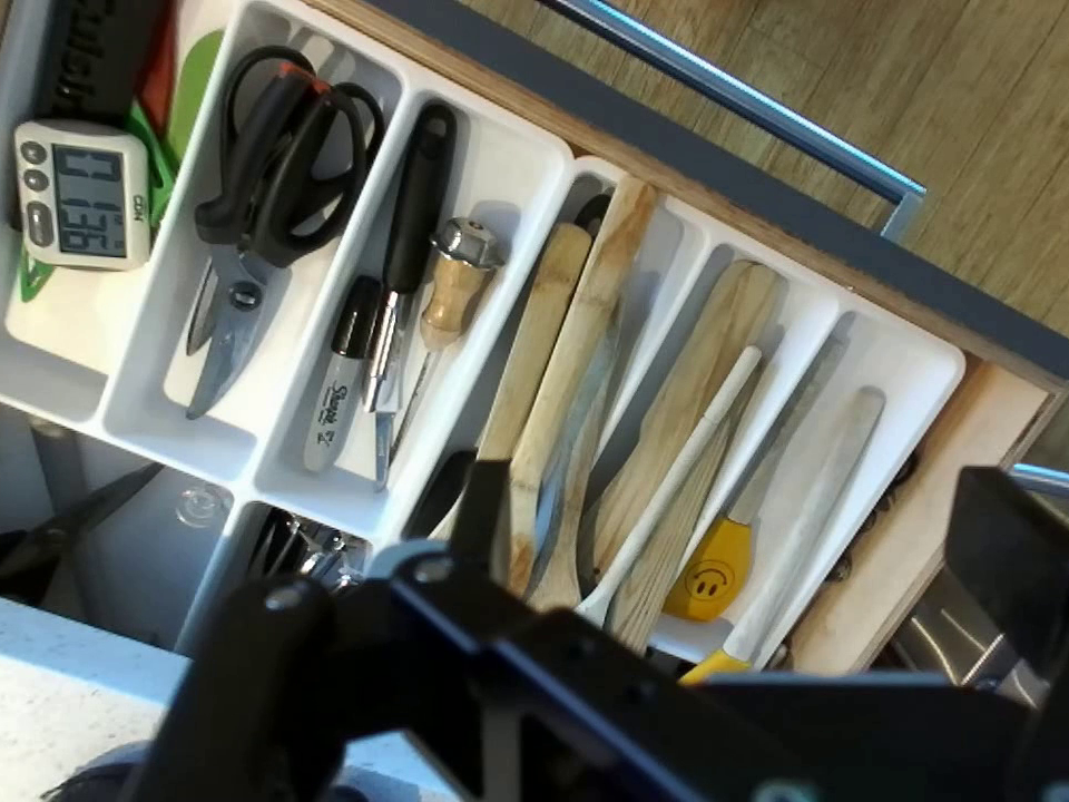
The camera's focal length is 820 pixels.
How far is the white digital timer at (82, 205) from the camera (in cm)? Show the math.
True size ≈ 8.3 cm
Opposite edges: (81, 122), (83, 269)
Apparent size = √((83 - 81)² + (269 - 122)²) = 147 px
Distance = focal length · true size / apparent size = 820 · 8.3 / 147 = 46.3 cm
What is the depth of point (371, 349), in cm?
52.2
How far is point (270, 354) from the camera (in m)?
0.524
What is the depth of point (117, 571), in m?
0.559
